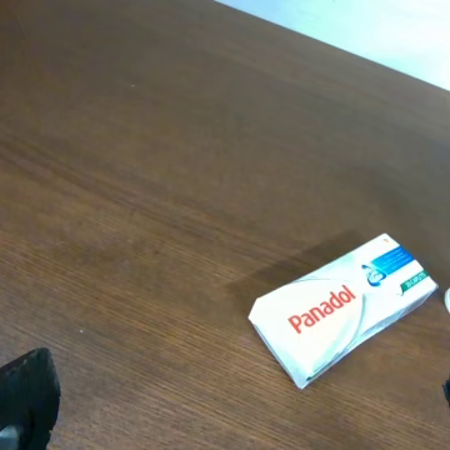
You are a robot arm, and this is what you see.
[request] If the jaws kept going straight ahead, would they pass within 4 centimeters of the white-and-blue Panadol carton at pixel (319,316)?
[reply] no
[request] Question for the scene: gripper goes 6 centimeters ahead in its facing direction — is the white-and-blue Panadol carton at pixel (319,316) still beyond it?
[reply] yes
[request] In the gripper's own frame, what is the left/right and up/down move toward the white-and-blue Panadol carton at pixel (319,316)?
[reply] right 3.6 centimeters, then down 7.6 centimeters
